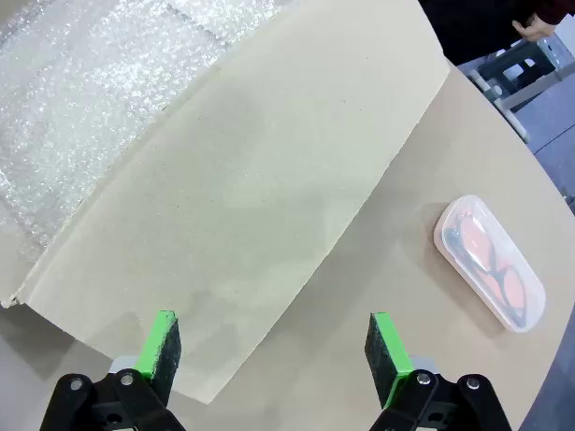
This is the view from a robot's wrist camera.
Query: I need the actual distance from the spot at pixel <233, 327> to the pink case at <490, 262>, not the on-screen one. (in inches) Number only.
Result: 9.9
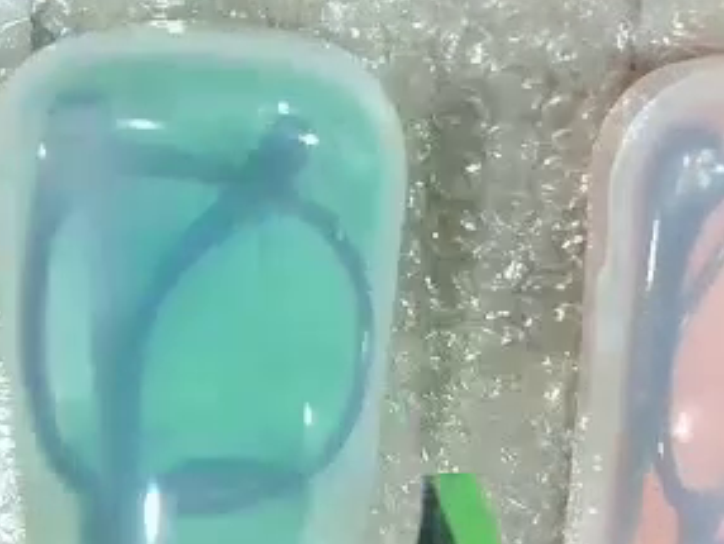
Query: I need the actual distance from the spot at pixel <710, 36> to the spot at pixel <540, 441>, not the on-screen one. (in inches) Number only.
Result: 3.1
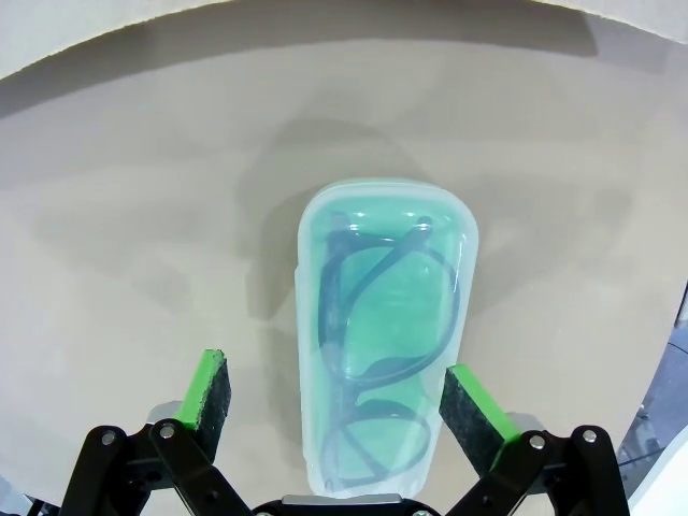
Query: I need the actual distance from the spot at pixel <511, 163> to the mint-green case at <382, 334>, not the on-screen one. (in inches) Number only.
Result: 3.2
